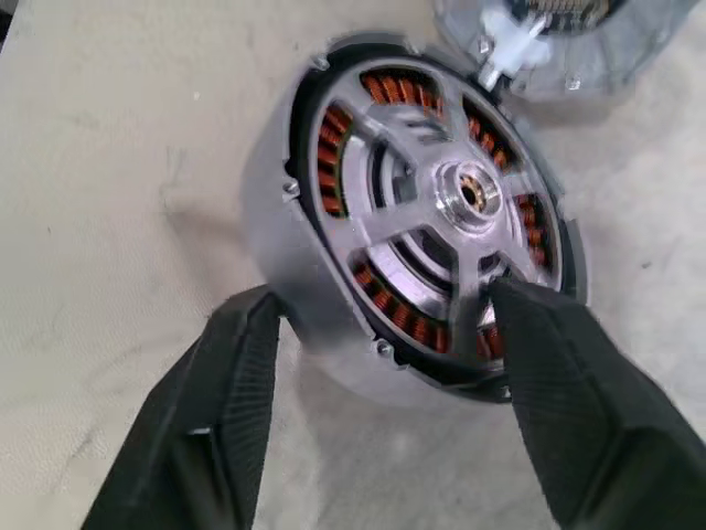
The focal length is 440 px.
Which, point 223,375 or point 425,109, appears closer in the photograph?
point 223,375

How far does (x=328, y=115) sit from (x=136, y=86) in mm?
69

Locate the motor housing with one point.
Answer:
(285, 252)

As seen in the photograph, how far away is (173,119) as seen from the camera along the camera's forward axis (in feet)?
0.42

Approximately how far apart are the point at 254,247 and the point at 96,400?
61mm

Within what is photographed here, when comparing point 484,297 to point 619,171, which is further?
point 619,171

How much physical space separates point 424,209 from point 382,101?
0.112 ft

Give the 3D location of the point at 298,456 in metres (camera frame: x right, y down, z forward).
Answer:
(-0.013, 0.053, 0.121)

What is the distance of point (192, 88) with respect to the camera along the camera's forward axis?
0.13 m

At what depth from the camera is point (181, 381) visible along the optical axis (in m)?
0.07

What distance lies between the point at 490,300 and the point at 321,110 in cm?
6.0

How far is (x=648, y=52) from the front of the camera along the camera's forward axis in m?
0.14

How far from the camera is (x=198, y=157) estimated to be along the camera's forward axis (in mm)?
126

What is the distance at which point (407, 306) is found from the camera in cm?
9.8

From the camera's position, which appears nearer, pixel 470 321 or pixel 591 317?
pixel 591 317

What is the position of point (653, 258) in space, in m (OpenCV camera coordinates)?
(0.102, -0.002, 0.144)

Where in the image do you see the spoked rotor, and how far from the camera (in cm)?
[421, 135], 11.4 cm

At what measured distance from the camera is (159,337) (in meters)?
0.12

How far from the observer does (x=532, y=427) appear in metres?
0.08
